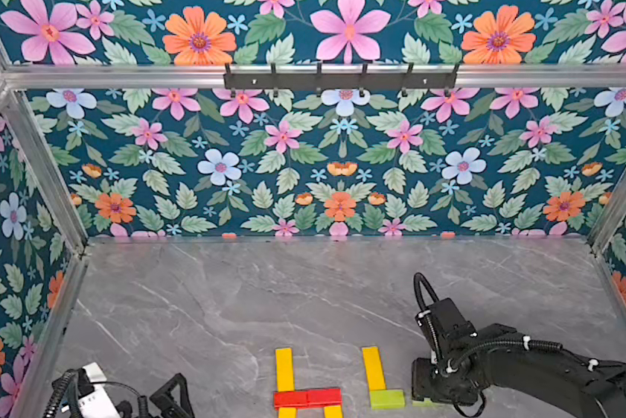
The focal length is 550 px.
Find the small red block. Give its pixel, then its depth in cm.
(318, 396), 97.9 cm
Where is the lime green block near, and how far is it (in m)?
(379, 400), 0.970 m
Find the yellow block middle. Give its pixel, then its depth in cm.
(376, 374), 100.1 cm
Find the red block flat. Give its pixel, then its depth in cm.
(282, 399), 97.0 cm
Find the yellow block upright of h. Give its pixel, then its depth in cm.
(283, 358), 102.3 cm
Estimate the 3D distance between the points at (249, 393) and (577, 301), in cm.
69.4
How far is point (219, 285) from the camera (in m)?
1.16
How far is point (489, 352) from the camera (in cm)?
67.9
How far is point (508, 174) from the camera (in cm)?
114.2
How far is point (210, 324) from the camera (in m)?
1.09
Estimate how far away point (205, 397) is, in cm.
98.6
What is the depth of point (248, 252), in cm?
120.9
